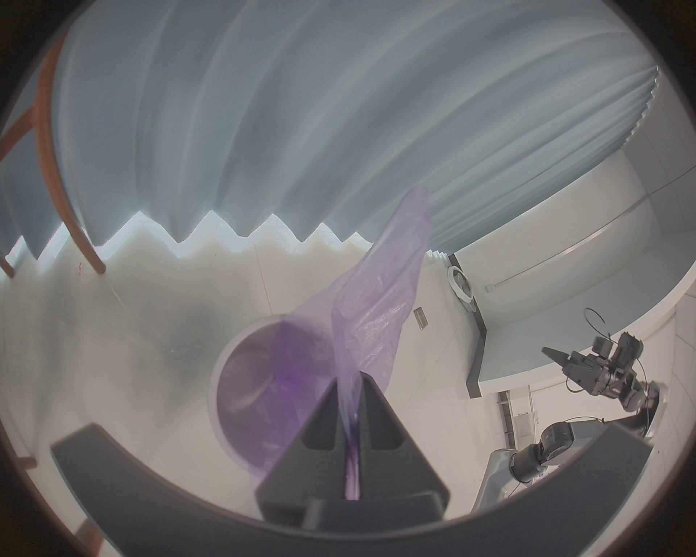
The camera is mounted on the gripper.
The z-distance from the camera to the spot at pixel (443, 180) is 0.6m.
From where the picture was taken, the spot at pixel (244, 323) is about 0.4m away.
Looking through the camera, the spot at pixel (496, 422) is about 1.3m away.
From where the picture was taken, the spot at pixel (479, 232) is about 1.5m away.
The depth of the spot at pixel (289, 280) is 0.6m.
